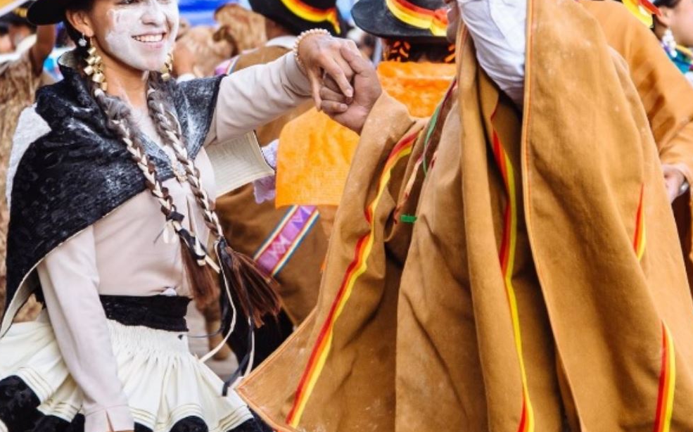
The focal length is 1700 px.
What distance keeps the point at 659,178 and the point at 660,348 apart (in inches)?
14.5

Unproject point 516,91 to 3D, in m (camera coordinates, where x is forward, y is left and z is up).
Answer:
(3.09, -0.31, 0.23)

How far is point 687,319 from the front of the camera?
3316 millimetres

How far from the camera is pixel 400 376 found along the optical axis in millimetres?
3283

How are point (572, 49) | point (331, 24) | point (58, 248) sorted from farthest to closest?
point (331, 24)
point (58, 248)
point (572, 49)

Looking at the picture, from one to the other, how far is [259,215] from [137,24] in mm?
2837

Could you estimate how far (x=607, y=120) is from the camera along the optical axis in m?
3.08

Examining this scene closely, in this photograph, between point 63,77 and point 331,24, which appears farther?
point 331,24

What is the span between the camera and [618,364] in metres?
3.12

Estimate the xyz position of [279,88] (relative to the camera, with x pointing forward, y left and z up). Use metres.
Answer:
(4.09, 0.16, 0.31)

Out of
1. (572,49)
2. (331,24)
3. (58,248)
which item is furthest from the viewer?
(331,24)

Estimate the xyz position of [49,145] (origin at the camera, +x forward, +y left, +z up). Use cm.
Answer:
(382, 67, 16)

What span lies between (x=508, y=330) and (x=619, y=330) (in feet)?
0.69

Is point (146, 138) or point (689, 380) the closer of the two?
point (689, 380)

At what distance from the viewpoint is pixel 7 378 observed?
3.80 meters

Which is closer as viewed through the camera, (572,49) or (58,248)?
(572,49)

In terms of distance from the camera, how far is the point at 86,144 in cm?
380

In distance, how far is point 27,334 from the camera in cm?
388

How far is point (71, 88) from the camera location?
393cm

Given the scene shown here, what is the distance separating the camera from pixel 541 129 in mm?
3022

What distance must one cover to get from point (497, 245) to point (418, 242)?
7.9 inches

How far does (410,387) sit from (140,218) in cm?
88

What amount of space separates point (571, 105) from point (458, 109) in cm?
34
